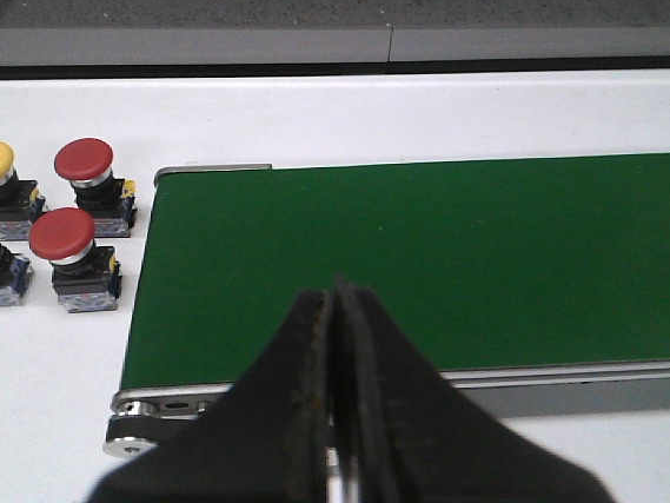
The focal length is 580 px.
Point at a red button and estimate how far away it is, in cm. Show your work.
Location: (83, 160)
Endpoints: (55, 159), (112, 159)
Span in pixels = 112 - 55 = 57 px
True span ~ 3.7 cm
Distance = focal length * true span / span in pixels = 580 * 3.7 / 57 = 37.6 cm
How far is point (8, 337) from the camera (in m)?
0.386
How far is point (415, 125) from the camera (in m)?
0.527
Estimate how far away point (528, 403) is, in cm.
34.7
